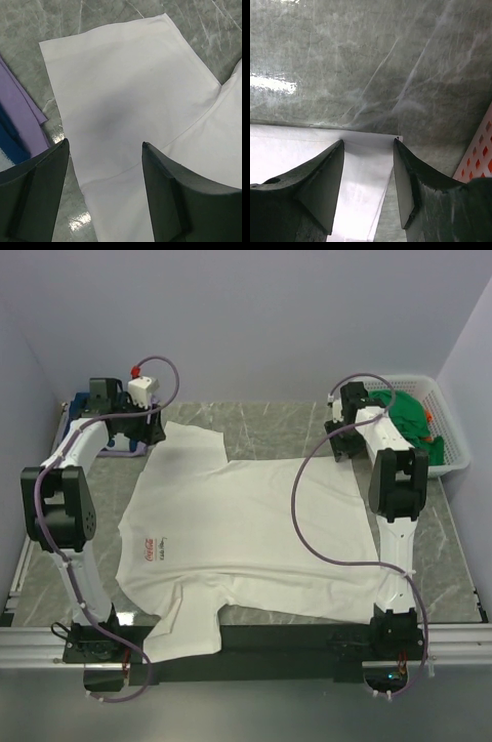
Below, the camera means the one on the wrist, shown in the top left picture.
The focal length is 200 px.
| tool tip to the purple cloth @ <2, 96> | 16.1 cm |
